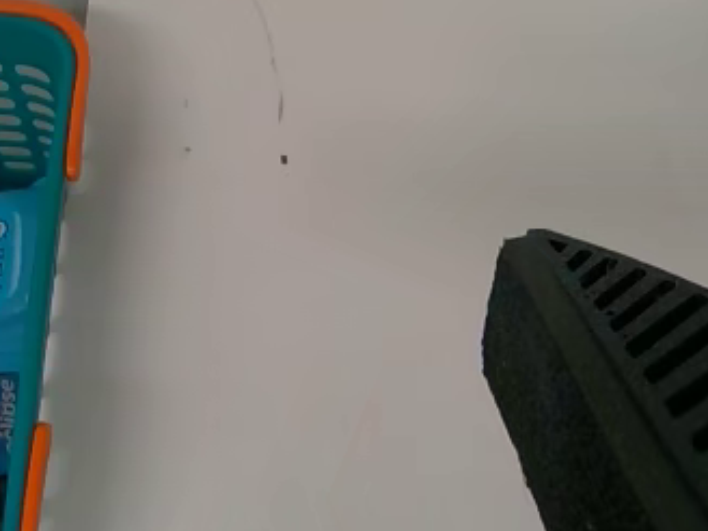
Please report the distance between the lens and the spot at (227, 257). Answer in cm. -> 47.1 centimetres
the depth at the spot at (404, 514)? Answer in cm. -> 43.2 centimetres
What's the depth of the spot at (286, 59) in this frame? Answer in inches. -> 20.7 inches
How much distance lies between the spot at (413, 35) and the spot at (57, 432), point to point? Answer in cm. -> 32.5 centimetres
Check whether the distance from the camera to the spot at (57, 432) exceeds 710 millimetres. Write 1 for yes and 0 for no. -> 0
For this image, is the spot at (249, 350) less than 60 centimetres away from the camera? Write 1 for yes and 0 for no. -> 1
